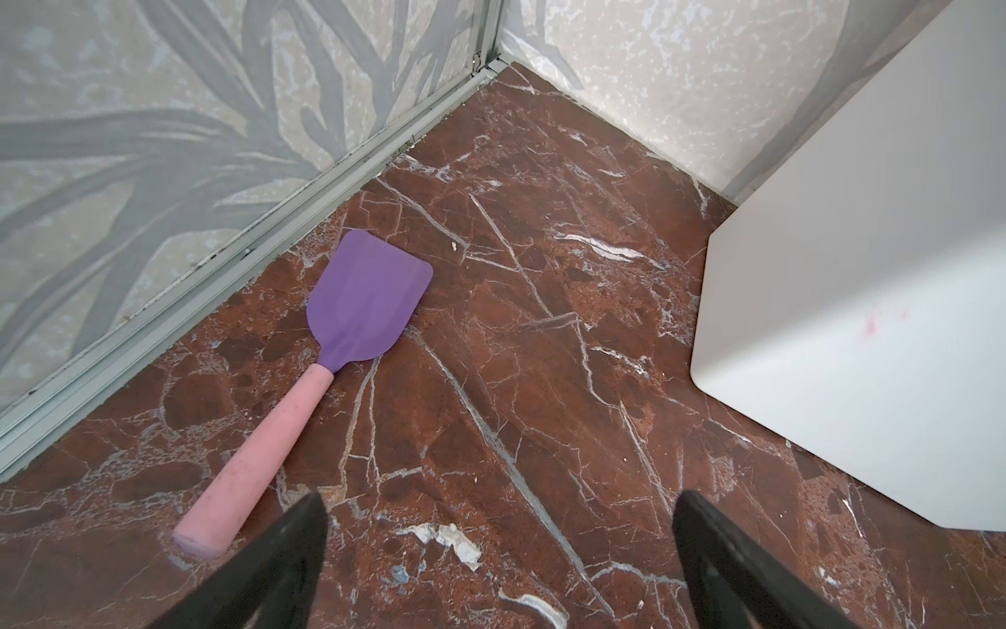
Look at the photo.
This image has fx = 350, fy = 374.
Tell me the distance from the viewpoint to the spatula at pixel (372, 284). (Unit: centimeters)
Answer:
26.2 cm
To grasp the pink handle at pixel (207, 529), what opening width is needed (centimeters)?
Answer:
2.3 cm
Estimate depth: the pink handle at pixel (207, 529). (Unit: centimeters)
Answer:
17.1 cm
